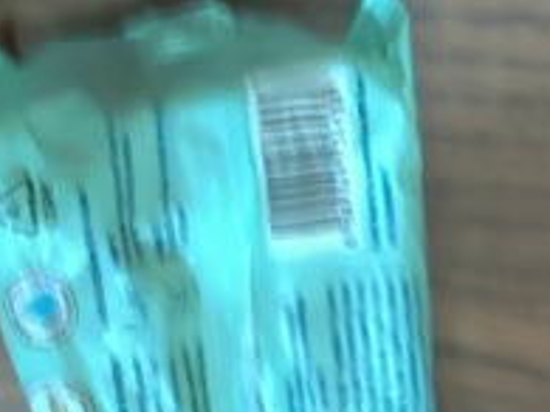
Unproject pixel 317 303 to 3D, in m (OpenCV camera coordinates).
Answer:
(0.007, 0.015, 0.149)

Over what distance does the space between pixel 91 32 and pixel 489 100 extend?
0.238 feet

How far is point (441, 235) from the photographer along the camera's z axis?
0.570ft

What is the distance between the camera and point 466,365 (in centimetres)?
18.2

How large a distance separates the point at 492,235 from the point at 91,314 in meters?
0.076

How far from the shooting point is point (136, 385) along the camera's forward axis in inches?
5.89

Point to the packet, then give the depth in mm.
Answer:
[198,258], 144 mm

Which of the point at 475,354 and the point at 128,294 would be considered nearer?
the point at 128,294

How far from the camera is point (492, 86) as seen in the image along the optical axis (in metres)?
0.165

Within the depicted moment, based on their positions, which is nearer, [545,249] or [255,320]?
[255,320]

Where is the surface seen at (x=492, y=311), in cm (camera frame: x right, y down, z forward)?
(4.1, 2.0, 17.8)

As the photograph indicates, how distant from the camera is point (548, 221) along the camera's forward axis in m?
0.173

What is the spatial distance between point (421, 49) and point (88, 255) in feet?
0.225

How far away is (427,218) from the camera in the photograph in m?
0.173

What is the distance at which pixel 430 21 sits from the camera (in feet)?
0.529

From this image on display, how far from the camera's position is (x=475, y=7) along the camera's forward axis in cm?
16.1
